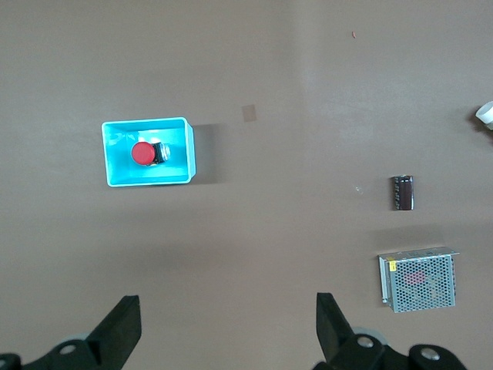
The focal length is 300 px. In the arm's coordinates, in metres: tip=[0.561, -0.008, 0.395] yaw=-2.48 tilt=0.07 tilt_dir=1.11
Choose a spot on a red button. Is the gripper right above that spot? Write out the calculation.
Red button: at (142, 153)
Where the gripper would land: (256, 196)
Gap right in the picture ≈ -0.183 m
Gap up in the picture ≈ 0.084 m
Picture right, in the arm's axes = (cos(yaw), sin(yaw)) = (cos(-2.48), sin(-2.48)) = (-0.789, -0.614)
Picture up, in the arm's axes = (-sin(yaw), cos(yaw)) = (0.614, -0.789)
Move = gap right · picture right + gap up · picture up = -0.183 · (-0.789, -0.614) + 0.084 · (0.614, -0.789) = (0.196, 0.046) m
New position = tip + move = (0.561, -0.008) + (0.196, 0.046) = (0.757, 0.038) m
Length of the move = √(0.196² + 0.046²) = 0.201 m
Lined up (within 0.02 m)? 0.201 ≥ 0.02, so no
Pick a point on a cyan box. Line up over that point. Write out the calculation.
Cyan box: at (189, 154)
Where the gripper would land: (256, 196)
Gap right in the picture ≈ -0.109 m
Gap up in the picture ≈ 0.080 m
Picture right, in the arm's axes = (cos(yaw), sin(yaw)) = (cos(-2.48), sin(-2.48)) = (-0.789, -0.614)
Picture up, in the arm's axes = (-sin(yaw), cos(yaw)) = (0.614, -0.789)
Move = gap right · picture right + gap up · picture up = -0.109 · (-0.789, -0.614) + 0.080 · (0.614, -0.789) = (0.135, 0.004) m
New position = tip + move = (0.561, -0.008) + (0.135, 0.004) = (0.696, -0.004) m
Length of the move = √(0.135² + 0.004²) = 0.135 m
Lined up before the move (within 0.02 m)? 0.135 ≥ 0.02, so no
